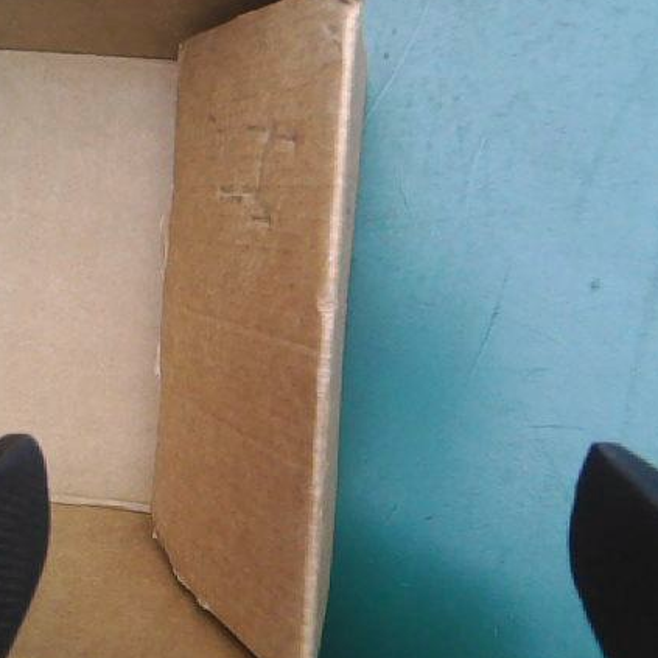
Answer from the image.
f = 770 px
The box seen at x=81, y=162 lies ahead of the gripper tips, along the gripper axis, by 20 centimeters.
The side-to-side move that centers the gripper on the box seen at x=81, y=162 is 9 centimeters to the left.
